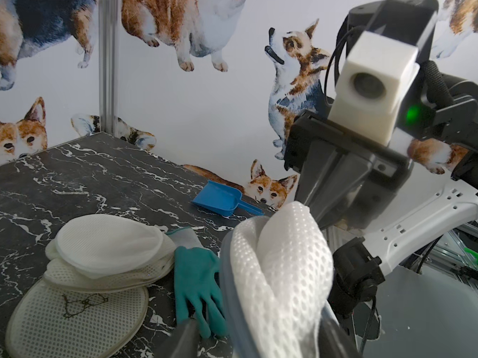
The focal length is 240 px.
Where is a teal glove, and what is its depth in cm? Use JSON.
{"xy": [197, 263], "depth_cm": 46.6}
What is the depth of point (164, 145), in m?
0.793
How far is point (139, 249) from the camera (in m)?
0.404
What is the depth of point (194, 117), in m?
0.729
